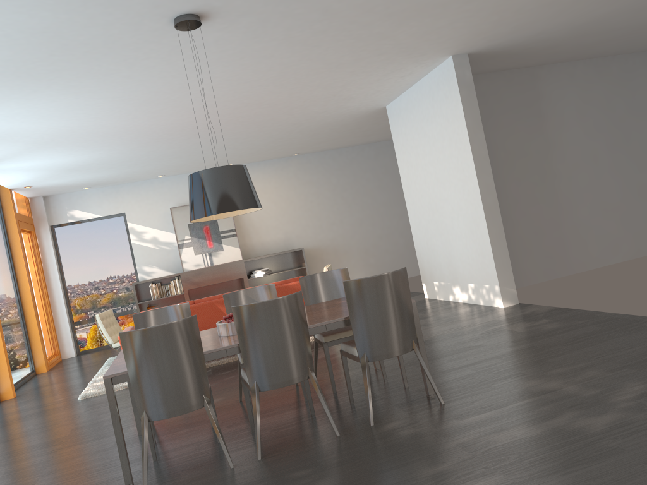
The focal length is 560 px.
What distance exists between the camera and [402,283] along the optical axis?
151 inches

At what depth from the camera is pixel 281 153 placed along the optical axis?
11.5m

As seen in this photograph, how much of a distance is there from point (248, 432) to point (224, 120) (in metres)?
4.86

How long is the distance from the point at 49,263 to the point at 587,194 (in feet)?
31.4

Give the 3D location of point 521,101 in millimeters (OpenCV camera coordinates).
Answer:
(2919, -2009, 8256)

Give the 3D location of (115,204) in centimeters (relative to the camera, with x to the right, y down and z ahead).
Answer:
(-416, -65, 1120)

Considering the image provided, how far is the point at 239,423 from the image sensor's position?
4.35m

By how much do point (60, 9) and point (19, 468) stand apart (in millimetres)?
3432

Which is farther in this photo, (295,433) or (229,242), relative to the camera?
(229,242)

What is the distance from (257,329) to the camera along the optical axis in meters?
3.56

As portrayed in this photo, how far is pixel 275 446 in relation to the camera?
368 centimetres

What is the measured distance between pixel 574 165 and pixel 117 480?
7491 millimetres

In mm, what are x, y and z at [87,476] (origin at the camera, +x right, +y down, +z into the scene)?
(-1621, 1642, 3849)

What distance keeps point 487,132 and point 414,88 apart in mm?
1238

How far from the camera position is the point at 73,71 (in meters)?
4.90

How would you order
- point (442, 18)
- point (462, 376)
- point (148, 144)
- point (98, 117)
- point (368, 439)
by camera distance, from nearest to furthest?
point (368, 439) < point (462, 376) < point (442, 18) < point (98, 117) < point (148, 144)

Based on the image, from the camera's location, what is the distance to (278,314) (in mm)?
3566

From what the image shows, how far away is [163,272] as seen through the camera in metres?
11.4

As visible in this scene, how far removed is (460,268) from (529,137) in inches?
90.3

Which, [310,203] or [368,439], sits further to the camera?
[310,203]

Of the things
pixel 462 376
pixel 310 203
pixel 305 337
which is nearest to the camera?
pixel 305 337

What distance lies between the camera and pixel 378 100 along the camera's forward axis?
27.8 feet

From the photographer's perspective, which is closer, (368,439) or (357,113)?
(368,439)
